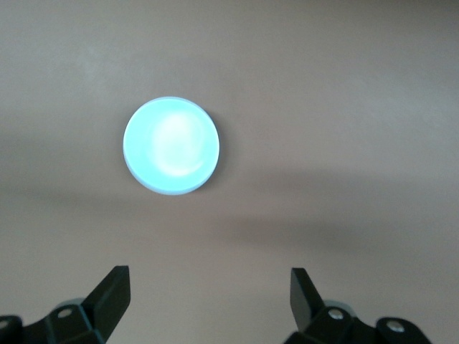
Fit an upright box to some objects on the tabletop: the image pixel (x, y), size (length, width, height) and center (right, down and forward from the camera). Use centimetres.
- light blue round disc: [171, 145]; [12.2, 11.8, 3.6]; [-7.5, -3.5, 37.4] cm

